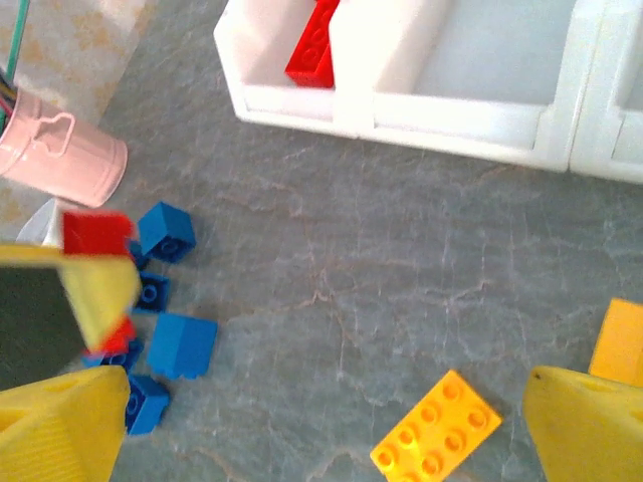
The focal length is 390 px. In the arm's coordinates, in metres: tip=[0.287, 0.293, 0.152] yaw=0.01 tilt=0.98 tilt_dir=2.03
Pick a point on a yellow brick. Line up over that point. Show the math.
Yellow brick: pixel (452, 421)
Going straight down, the gripper lands at: (462, 392)
Offset right in the picture ≈ -0.006 m
Offset up in the picture ≈ -0.013 m
Picture right, in the arm's axes = (cos(yaw), sin(yaw)) = (cos(0.01), sin(0.01)) = (1.000, 0.010)
Picture up, in the arm's axes = (-sin(yaw), cos(yaw)) = (-0.010, 1.000)
Move = offset right × picture right + offset up × picture up = -0.006 × (1.000, 0.010) + (-0.013) × (-0.010, 1.000) = (-0.006, -0.013) m
New position = tip + move = (0.287, 0.293) + (-0.006, -0.013) = (0.281, 0.280) m
Distance to move = √((-0.006)² + (-0.013)²) = 0.014 m
Lined up before moving (within 0.02 m)? 0.014 < 0.02, so yes
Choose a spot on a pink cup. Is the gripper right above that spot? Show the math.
Pink cup: pixel (52, 151)
Going straight down, the gripper lands at: (462, 392)
Offset right in the picture ≈ -0.356 m
Offset up in the picture ≈ 0.227 m
Picture right, in the arm's axes = (cos(yaw), sin(yaw)) = (cos(0.01), sin(0.01)) = (1.000, 0.010)
Picture up, in the arm's axes = (-sin(yaw), cos(yaw)) = (-0.010, 1.000)
Move = offset right × picture right + offset up × picture up = -0.356 × (1.000, 0.010) + 0.227 × (-0.010, 1.000) = (-0.358, 0.223) m
New position = tip + move = (0.287, 0.293) + (-0.358, 0.223) = (-0.071, 0.516) m
Distance to move = √((-0.358)² + 0.223²) = 0.422 m
Lined up (within 0.02 m)? 0.422 ≥ 0.02, so no
